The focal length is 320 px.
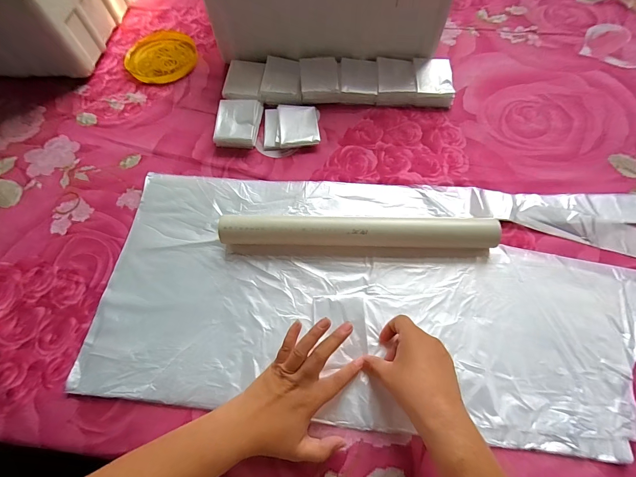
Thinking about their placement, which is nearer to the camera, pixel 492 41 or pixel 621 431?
pixel 621 431

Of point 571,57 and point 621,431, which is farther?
point 571,57

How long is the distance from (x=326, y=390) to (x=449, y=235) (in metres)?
0.241

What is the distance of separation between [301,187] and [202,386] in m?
0.291

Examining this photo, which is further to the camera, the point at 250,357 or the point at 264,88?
the point at 264,88

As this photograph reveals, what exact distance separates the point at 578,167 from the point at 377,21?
1.251 ft

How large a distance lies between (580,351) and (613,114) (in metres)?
0.393

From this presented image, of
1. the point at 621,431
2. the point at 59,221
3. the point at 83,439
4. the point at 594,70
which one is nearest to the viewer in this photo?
the point at 621,431

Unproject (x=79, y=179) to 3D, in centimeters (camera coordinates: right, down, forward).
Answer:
(-37.7, -9.4, 50.2)

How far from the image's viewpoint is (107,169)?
1.660ft

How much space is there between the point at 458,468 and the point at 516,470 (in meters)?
0.128

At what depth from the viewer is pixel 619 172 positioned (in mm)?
461

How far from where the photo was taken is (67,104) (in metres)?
0.560

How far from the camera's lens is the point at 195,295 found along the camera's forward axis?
1.359ft

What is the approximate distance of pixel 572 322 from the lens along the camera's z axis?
1.222 ft

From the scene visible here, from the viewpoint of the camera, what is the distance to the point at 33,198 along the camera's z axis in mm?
489

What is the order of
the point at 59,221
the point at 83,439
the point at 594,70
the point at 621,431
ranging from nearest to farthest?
the point at 621,431, the point at 83,439, the point at 59,221, the point at 594,70

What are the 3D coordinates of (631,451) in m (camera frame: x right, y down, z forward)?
(0.311, 0.212, 0.315)

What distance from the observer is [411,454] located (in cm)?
33.2

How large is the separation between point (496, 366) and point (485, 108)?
410 millimetres

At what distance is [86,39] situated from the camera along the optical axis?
0.571m

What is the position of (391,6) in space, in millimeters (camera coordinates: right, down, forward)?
(114, -358, 489)

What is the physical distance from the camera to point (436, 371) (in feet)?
0.977
